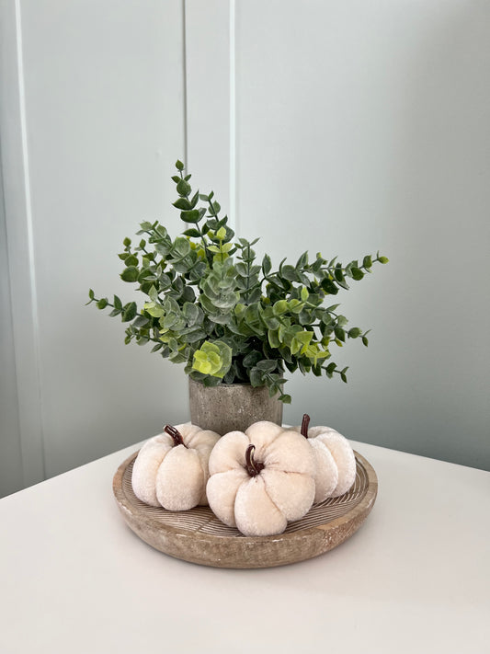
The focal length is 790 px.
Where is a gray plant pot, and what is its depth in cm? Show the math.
Location: (232, 407)
Endpoints: (190, 405), (281, 408)
Apparent size = √((281 - 190)² + (408 - 405)²) = 91 px
Physical size ≈ 11.4 cm
Depth = focal length × physical size / apparent size = 790 × 11.4 / 91 = 99.0 cm
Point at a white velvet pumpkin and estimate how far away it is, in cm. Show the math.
Location: (261, 478)
Endpoints: (233, 526), (290, 430)
Apparent size = √((290 - 233)² + (526 - 430)²) = 112 px
Physical size ≈ 12.1 cm
Depth = focal length × physical size / apparent size = 790 × 12.1 / 112 = 85.3 cm
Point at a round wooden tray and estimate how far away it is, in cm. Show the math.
Location: (235, 545)
Endpoints: (131, 527), (364, 520)
Apparent size = √((364 - 131)² + (527 - 520)²) = 233 px
Physical size ≈ 25.4 cm
Depth = focal length × physical size / apparent size = 790 × 25.4 / 233 = 86.1 cm
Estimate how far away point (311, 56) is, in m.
1.287
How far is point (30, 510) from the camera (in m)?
0.978
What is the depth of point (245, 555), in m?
0.824
